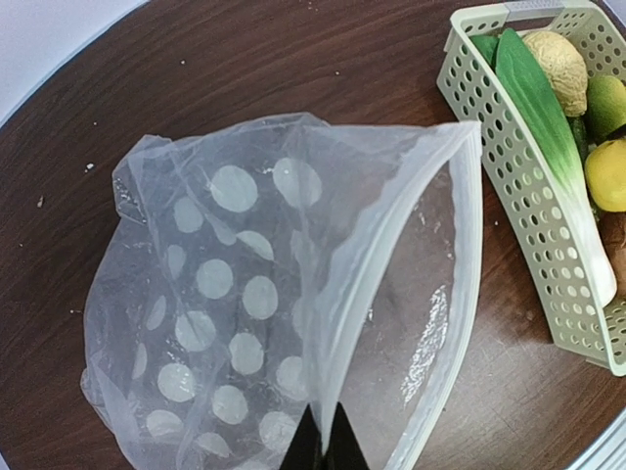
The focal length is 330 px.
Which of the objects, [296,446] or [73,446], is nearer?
[296,446]

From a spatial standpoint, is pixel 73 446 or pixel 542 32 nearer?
pixel 542 32

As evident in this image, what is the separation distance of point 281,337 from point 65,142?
0.306 m

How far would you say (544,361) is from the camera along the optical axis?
0.779ft

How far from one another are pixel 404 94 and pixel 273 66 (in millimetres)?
122

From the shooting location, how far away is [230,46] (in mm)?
275

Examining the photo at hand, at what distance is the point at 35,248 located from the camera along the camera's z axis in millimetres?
256

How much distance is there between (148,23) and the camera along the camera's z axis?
283 mm

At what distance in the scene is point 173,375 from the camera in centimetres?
23.1

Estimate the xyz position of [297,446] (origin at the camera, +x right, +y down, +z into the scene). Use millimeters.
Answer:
(-6, 47, 67)

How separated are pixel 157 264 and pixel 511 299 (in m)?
0.297

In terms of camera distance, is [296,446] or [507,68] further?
[507,68]

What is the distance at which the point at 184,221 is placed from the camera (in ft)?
0.801

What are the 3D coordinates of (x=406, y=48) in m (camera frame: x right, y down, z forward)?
(0.082, -0.189, 0.272)

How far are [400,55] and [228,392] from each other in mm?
330

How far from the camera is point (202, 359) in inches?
9.26

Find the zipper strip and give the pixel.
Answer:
[465, 245]

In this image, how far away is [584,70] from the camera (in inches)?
7.85
